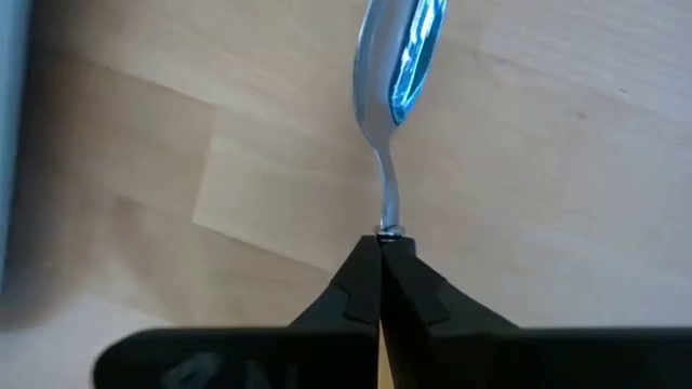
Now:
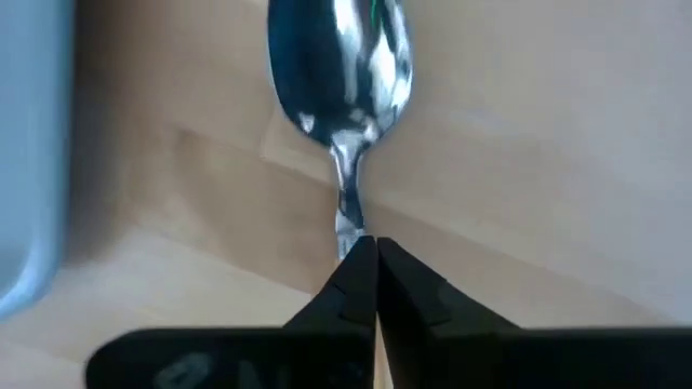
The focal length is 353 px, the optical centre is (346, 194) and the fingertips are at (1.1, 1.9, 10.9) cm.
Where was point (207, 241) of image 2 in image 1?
[147, 302]
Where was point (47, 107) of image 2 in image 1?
out of view
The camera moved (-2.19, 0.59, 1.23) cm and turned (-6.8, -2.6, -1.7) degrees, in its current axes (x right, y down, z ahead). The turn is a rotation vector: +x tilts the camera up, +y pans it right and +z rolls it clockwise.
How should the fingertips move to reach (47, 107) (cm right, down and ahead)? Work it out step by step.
Match in image 1: out of view, so can't triangulate
Estimated depth ≈ 11.3 cm
Right of the camera = (x − centre x) × depth ÷ focal length = (47 − 346) × 11.3 ÷ 353 = -9.6 cm
Down from the camera = (y − centre y) × depth ÷ focal length = (107 − 194) × 11.3 ÷ 353 = -2.8 cm
Offset = (right, down, depth) − fingertips = (-9.6, -2.8, 11.3) − (1.1, 1.9, 10.9) = (-10.7, -4.7, 0.4) cm
Between the fingers? no
